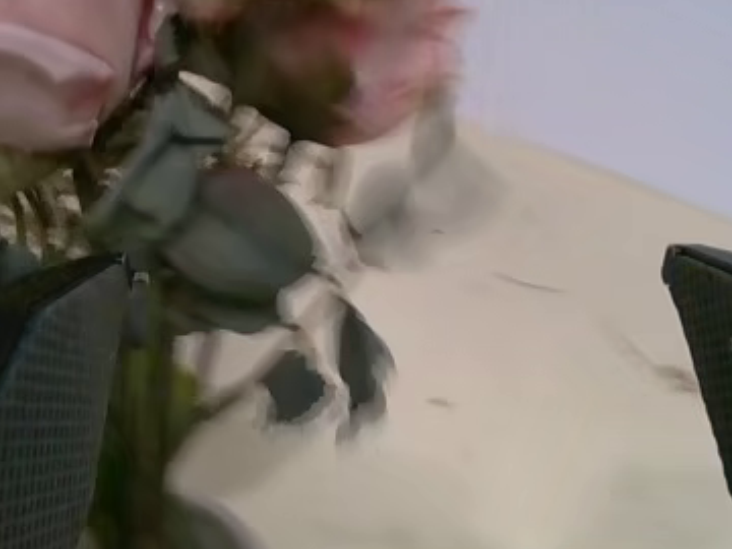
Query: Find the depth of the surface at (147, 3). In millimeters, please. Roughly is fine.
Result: Approximately 125 millimetres
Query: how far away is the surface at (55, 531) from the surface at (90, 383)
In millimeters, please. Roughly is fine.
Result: Approximately 16 millimetres
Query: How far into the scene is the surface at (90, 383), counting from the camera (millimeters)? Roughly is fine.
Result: Approximately 86 millimetres
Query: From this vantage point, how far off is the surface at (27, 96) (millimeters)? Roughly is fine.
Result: Approximately 116 millimetres
